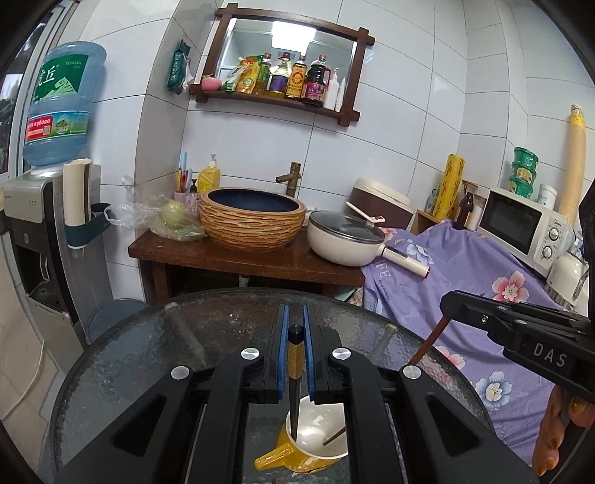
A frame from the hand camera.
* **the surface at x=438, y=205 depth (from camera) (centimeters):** 102.2
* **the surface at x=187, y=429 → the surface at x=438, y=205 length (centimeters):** 128.1
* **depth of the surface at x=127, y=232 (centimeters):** 63.1
